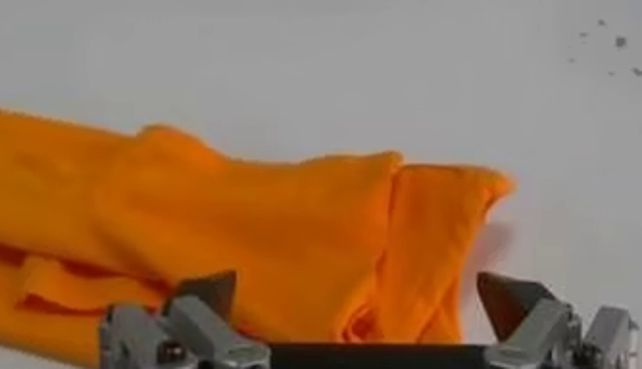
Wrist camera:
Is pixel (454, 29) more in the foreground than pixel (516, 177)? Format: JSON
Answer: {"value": false}
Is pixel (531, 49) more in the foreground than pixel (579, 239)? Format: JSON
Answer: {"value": false}
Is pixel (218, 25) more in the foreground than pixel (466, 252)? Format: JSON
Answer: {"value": false}
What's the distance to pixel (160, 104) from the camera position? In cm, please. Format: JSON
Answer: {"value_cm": 40.8}
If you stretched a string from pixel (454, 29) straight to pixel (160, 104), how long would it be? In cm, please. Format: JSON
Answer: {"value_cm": 24.0}
